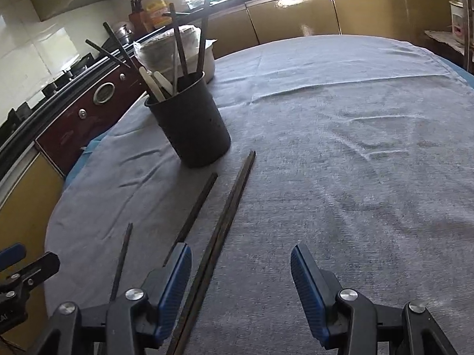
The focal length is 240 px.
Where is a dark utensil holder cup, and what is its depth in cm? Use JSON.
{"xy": [189, 119], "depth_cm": 26.3}
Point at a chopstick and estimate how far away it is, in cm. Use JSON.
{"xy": [189, 314], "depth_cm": 17.7}
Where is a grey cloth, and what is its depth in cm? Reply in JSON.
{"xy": [410, 190], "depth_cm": 18.1}
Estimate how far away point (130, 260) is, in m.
0.240
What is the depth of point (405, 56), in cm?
35.8
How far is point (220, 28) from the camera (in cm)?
103.1
